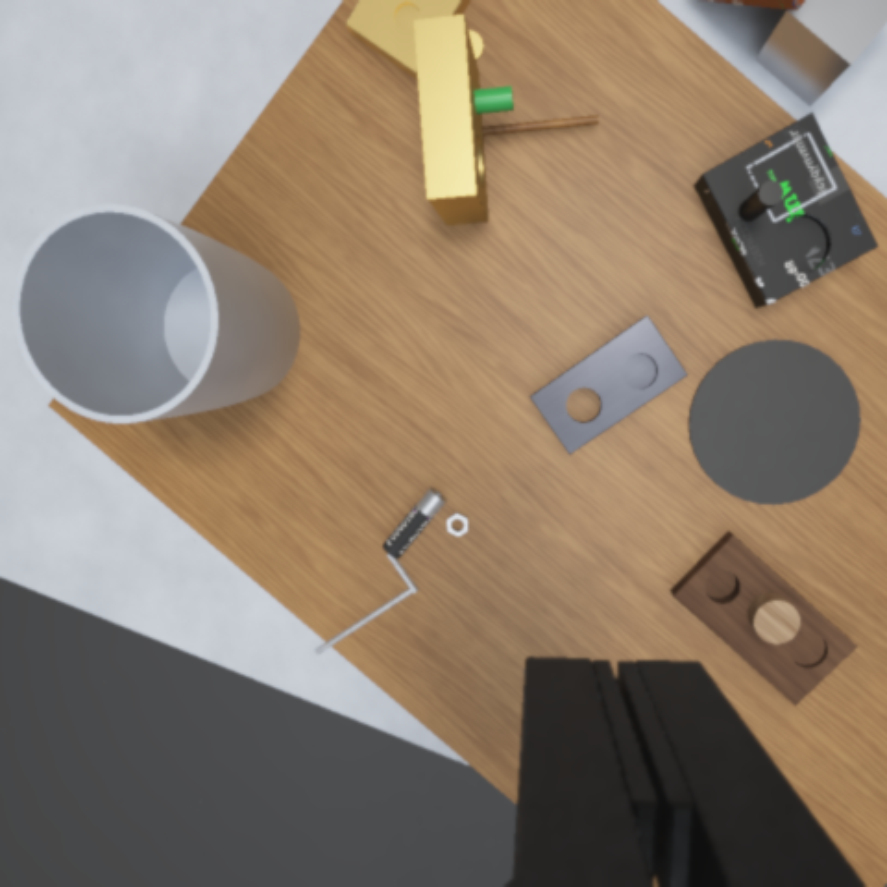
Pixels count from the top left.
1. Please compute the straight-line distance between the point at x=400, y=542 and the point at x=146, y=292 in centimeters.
22
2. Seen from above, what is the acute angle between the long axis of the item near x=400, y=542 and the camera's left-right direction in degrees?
51
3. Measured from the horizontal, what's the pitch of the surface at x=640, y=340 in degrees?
0
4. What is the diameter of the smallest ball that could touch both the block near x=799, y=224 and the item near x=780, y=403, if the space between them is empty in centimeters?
2
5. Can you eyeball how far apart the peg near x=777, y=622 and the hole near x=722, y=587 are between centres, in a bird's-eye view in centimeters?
3
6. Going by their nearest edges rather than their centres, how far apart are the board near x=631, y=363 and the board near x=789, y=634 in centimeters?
10
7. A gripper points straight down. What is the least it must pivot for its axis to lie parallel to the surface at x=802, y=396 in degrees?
90
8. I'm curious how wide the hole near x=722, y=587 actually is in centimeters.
2
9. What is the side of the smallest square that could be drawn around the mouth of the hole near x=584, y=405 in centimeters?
2
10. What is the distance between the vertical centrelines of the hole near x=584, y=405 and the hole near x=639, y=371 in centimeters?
4
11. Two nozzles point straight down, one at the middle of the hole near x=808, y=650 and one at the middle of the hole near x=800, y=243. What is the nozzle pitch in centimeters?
24
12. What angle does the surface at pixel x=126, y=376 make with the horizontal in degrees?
88
